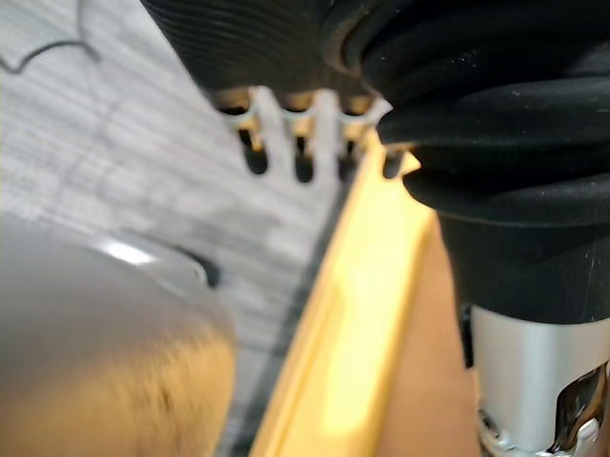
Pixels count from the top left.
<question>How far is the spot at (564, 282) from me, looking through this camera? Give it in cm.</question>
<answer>Somewhere near 7 cm.</answer>
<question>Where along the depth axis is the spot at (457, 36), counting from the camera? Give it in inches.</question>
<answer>Its depth is about 2 in.</answer>
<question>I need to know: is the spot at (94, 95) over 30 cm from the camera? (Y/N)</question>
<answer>Y.</answer>
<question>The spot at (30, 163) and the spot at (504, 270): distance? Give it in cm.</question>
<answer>Looks like 61 cm.</answer>
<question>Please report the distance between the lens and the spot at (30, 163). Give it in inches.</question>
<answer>17 in or so.</answer>
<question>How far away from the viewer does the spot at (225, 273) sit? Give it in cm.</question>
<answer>It's about 56 cm away.</answer>
